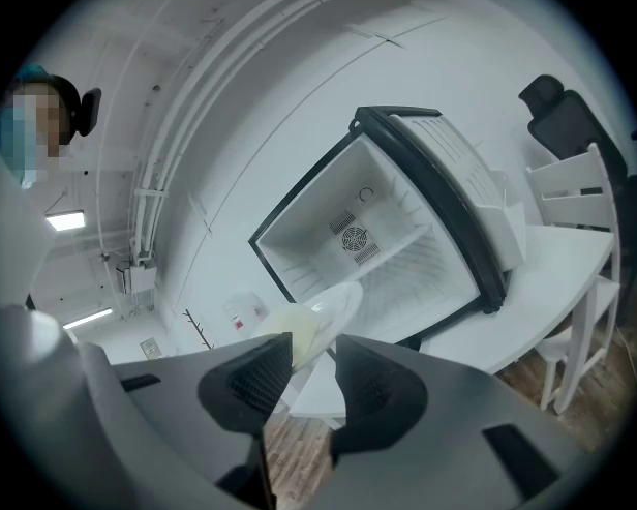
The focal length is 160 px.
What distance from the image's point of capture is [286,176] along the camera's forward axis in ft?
3.570

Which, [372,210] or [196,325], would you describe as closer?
[372,210]

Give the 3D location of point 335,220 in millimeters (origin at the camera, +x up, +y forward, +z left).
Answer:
(120, 540, -60)

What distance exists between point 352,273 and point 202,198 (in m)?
1.833

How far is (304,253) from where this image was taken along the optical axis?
22.51 inches

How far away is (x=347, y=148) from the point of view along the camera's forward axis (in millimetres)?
292

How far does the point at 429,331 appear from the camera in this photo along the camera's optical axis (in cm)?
28.8

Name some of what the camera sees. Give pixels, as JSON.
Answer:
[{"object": "plate", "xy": [323, 315]}]

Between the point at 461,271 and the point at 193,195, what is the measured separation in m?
2.308

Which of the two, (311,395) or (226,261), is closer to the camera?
(311,395)

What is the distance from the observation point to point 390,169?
28.4cm

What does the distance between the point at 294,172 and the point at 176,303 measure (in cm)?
308.1

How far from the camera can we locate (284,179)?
1.097m

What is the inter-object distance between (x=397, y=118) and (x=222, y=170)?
5.358ft

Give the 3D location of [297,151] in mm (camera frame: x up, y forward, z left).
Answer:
(766, 1030, 155)

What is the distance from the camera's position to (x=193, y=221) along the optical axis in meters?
1.575

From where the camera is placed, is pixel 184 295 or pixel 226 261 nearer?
pixel 226 261

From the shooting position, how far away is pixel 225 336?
1.713 m
